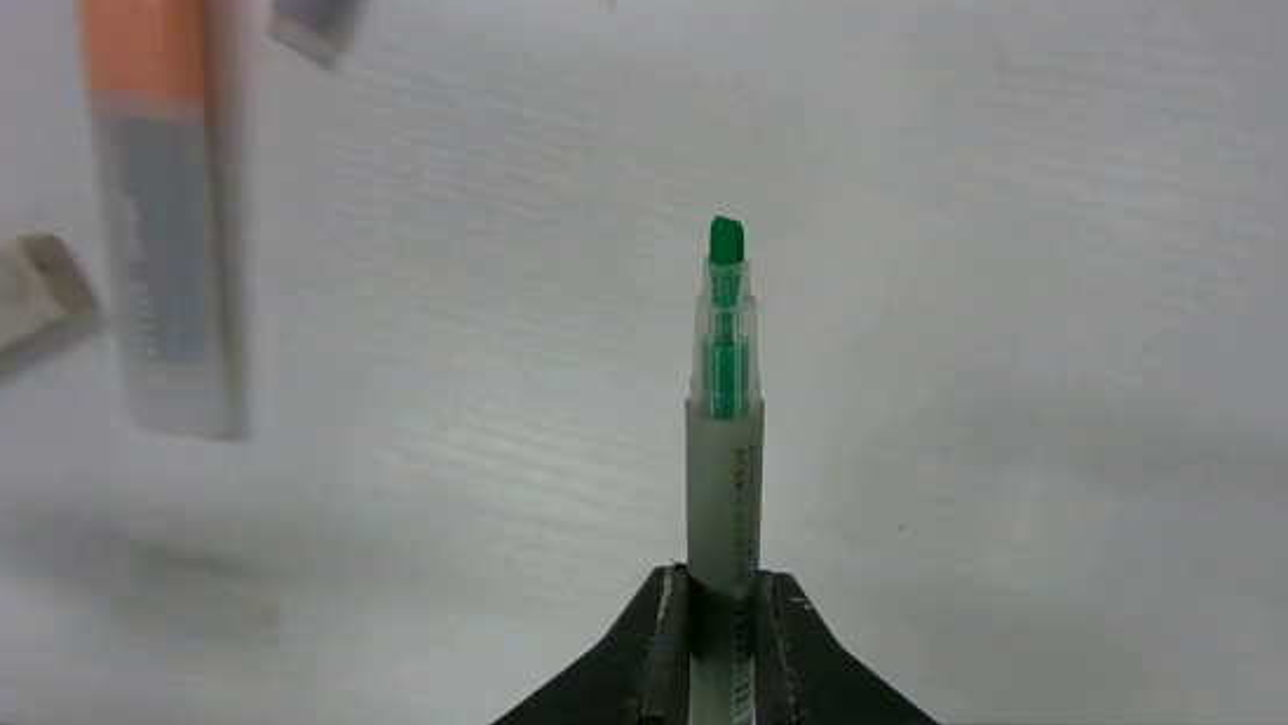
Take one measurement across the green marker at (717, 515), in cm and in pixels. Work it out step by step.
Physical size ~ 1.0 cm
Opposite edges: (688, 515), (758, 515)
Size in the image = 758 - 688 = 70 px
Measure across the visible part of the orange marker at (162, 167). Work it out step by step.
Physical size ~ 2.2 cm
Opposite edges: (102, 171), (210, 164)
Size in the image = sqrt((210 - 102)**2 + (171 - 164)**2) = 108 px
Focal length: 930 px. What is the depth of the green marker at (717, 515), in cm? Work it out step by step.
Depth = focal length * physical size / size in the image = 930 * 1.0 / 70 = 13.3 cm
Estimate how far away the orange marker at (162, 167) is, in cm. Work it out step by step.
Depth = focal length * physical size / size in the image = 930 * 2.2 / 108 = 18.9 cm
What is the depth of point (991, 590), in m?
0.217
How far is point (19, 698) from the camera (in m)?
0.264
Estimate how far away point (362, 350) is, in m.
0.219
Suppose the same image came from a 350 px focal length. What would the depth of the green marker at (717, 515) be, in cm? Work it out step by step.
Depth = focal length * physical size / size in the image = 350 * 1.0 / 70 = 5.0 cm
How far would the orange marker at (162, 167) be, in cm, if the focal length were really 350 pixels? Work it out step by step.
Depth = focal length * physical size / size in the image = 350 * 2.2 / 108 = 7.1 cm
